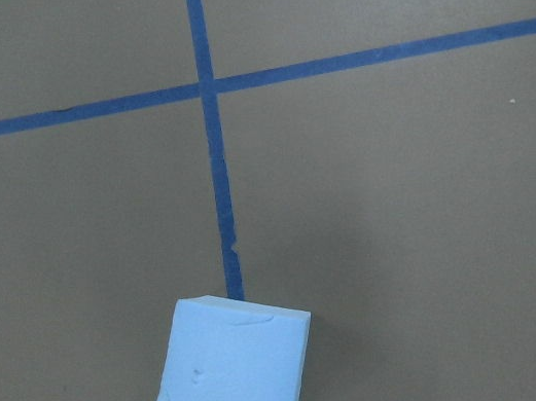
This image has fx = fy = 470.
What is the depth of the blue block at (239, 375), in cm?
20.7
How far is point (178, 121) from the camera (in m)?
0.30
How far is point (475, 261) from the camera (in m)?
0.27
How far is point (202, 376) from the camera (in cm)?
20.6
